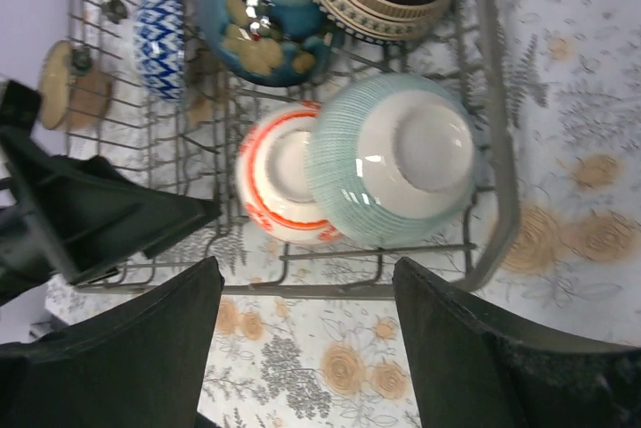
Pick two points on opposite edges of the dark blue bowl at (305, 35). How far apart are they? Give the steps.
True size ≈ 10.3 cm
Edge pixels: (206, 43), (342, 43)
Apparent size = 342 − 206 = 136 px
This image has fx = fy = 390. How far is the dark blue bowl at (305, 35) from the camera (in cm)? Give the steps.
Distance = focal length × true size ÷ apparent size = 390 × 10.3 ÷ 136 = 29.5 cm
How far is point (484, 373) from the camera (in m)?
0.072
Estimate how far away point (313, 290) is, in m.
0.328
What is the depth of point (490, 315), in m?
0.087
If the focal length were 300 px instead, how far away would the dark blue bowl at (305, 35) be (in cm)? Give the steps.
Distance = focal length × true size ÷ apparent size = 300 × 10.3 ÷ 136 = 22.7 cm
